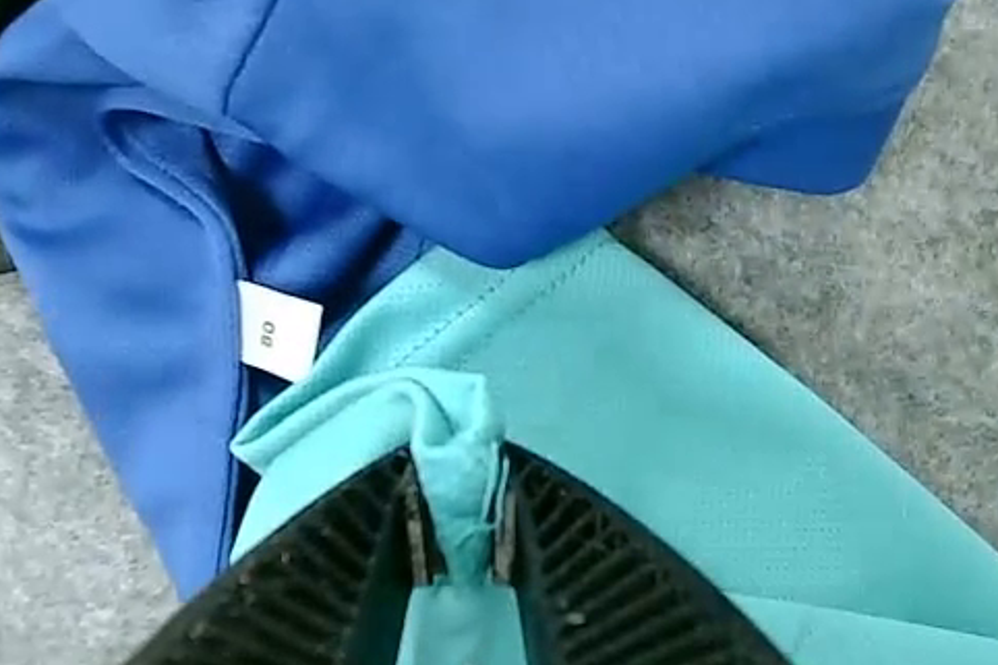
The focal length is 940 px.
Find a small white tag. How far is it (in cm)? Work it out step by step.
Pixel: (282, 326)
Edges: (261, 369), (285, 294)
Apparent span = sqrt((285 - 261)**2 + (369 - 294)**2) = 79 px
Real span ~ 1.3 cm
Distance = focal length * real span / apparent span = 940 * 1.3 / 79 = 15.5 cm
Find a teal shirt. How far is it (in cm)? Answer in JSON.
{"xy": [576, 357], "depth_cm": 15.5}
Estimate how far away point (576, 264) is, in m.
0.155
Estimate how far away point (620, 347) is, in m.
0.156
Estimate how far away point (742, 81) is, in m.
0.124
